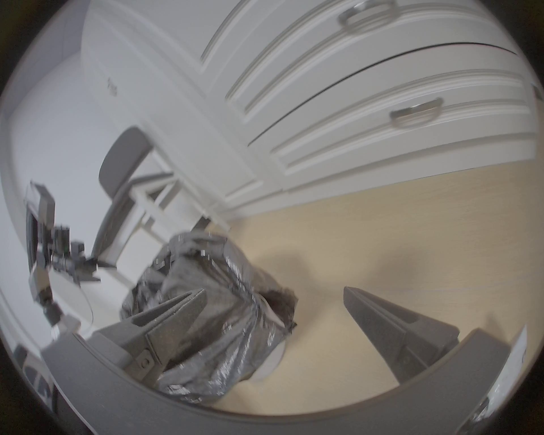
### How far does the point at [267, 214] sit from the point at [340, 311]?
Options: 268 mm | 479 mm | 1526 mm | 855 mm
479 mm

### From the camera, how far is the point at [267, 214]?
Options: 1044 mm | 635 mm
635 mm

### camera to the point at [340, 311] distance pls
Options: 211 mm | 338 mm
211 mm

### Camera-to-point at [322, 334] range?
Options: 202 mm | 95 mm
202 mm

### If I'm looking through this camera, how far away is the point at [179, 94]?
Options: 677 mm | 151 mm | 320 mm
320 mm

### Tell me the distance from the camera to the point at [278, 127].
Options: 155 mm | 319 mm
319 mm

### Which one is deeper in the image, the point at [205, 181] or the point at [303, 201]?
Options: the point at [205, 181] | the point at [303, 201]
the point at [205, 181]

